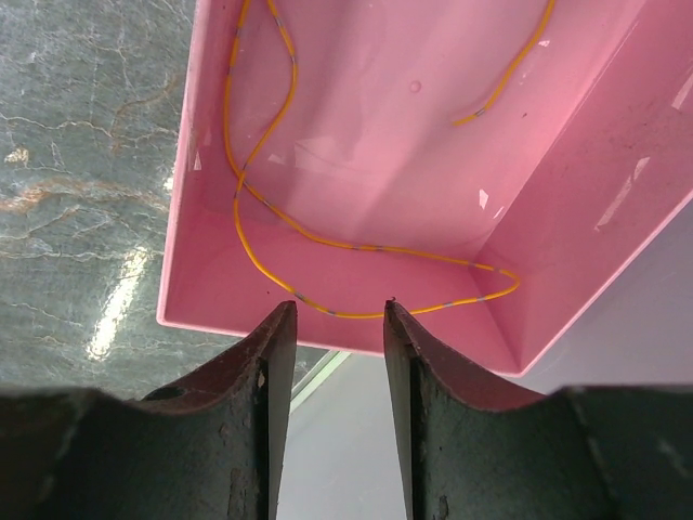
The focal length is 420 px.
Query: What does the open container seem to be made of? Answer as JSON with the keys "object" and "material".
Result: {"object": "open container", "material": "probably smooth plastic or glossy coated card"}
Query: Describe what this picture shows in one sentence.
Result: A dark two-fingered gripper is positioned over the edge of an open pink box that holds a thin yellow-orange cable with dark bands, with a grey-green marbled surface to the left.
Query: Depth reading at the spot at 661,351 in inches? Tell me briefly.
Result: Close to 6.2 inches.
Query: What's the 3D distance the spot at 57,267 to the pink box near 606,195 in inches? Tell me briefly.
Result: Looks like 9.9 inches.
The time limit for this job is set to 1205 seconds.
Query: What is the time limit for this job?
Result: 1205 seconds
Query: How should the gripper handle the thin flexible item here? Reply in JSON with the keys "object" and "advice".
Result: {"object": "thin yellow-orange cable", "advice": "Pinch it gently at one point and lift slowly, so it does not kink or snag where it crosses itself."}
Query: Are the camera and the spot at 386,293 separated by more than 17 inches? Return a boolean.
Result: False
